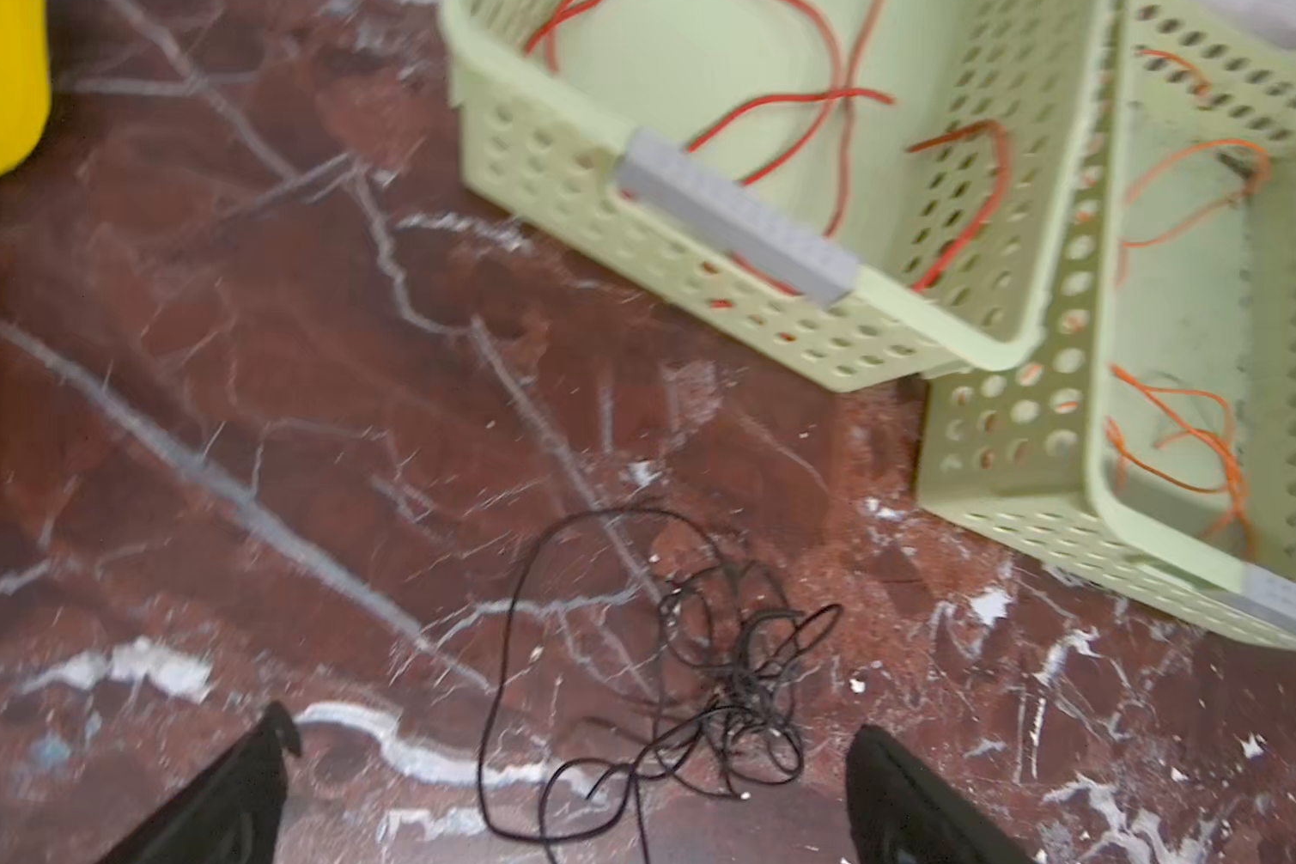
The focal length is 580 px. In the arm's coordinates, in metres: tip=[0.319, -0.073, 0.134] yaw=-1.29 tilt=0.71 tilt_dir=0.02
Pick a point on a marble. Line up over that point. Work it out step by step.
Marble: at (301, 379)
Spot straight below the gripper: (482, 654)
Offset right in the picture ≈ -0.071 m
Offset up in the picture ≈ 0.096 m
Picture right, in the arm's axes = (cos(yaw), sin(yaw)) = (cos(-1.29), sin(-1.29)) = (0.277, -0.961)
Picture up, in the arm's axes = (-sin(yaw), cos(yaw)) = (0.961, 0.277)
Move = offset right * picture right + offset up * picture up = -0.071 * (0.277, -0.961) + 0.096 * (0.961, 0.277) = (0.073, 0.095) m
Target = tip + move = (0.319, -0.073) + (0.073, 0.095) = (0.392, 0.022) m
Length of the move = sqrt(0.073^2 + 0.095^2) = 0.120 m
Lined up before the move (within 0.02 m)? 0.120 >= 0.02, so no
